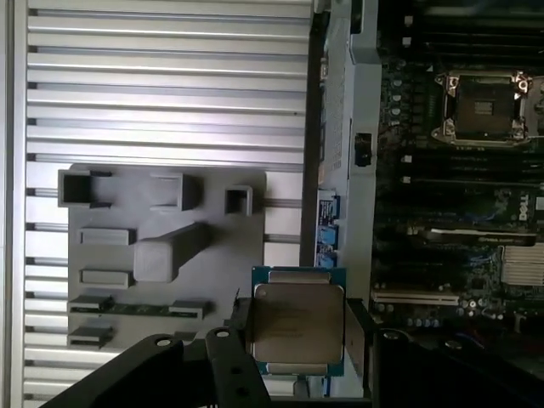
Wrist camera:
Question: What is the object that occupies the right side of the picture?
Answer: It is an open computer chassis with an exposed circuit board.

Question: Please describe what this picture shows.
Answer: The picture shows a black gripper above a ribbed metallic surface, with a grey fixture on the left and an open computer on the right.

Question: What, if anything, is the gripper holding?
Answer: The gripper is holding a computer processor with a metal lid.

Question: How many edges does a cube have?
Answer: A cube has twelve edges.

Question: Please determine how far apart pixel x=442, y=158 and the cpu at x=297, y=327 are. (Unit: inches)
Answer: ~10.6 inches.

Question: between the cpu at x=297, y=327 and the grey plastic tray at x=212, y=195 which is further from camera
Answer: The grey plastic tray.

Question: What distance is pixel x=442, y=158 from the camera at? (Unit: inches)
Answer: ~13.5 inches.

